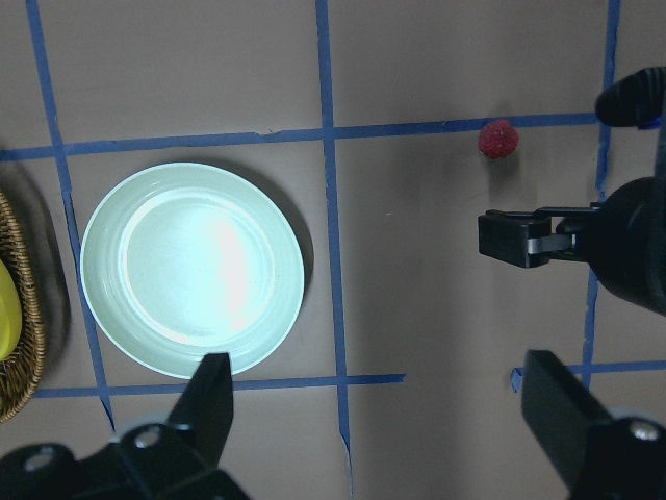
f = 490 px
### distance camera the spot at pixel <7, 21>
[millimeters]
Roughly 402 mm.

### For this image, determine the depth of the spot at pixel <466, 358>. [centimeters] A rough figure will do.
The depth is 47 cm.

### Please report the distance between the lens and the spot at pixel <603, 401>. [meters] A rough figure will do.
Roughly 0.48 m.

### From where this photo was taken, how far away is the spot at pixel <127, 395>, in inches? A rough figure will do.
The spot at pixel <127, 395> sits about 19 in away.

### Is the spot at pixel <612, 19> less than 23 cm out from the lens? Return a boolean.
False

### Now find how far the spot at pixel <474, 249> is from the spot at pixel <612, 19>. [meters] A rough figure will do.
They're about 0.22 m apart.

